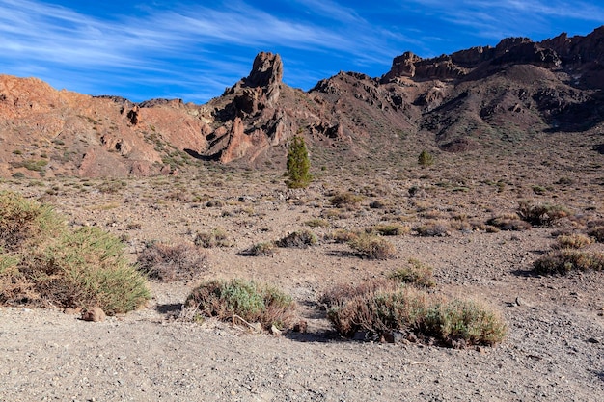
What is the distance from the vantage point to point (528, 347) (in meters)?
5.61

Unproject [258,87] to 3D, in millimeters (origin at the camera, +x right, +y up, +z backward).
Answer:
(-8542, 22152, -78125)

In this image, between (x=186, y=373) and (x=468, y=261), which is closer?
(x=186, y=373)

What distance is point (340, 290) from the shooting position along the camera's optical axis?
7.62 m

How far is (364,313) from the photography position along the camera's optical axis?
18.9 ft

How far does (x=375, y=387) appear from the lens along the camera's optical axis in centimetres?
402

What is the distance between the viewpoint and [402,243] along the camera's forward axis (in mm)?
13555

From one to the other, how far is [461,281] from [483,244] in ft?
14.9

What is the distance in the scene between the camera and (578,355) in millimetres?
5473

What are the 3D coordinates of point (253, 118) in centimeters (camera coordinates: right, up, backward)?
(-823, 1401, -6781)

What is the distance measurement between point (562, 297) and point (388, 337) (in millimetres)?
5027

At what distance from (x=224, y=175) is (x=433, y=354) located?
4158 cm

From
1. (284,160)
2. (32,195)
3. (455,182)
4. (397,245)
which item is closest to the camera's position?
(397,245)

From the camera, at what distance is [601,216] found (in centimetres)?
1894

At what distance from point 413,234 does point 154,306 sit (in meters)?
10.5

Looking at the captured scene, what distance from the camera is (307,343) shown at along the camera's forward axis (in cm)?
544

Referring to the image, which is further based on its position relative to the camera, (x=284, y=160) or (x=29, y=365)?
(x=284, y=160)

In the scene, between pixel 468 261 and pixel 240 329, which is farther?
pixel 468 261

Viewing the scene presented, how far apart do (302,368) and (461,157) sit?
213 ft

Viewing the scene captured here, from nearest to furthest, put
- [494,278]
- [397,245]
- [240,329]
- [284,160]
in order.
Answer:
[240,329] → [494,278] → [397,245] → [284,160]

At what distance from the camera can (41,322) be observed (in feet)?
16.5

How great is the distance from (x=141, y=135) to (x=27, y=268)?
48.9 m

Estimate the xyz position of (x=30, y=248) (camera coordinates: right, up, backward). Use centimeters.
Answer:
(-412, -72, -610)
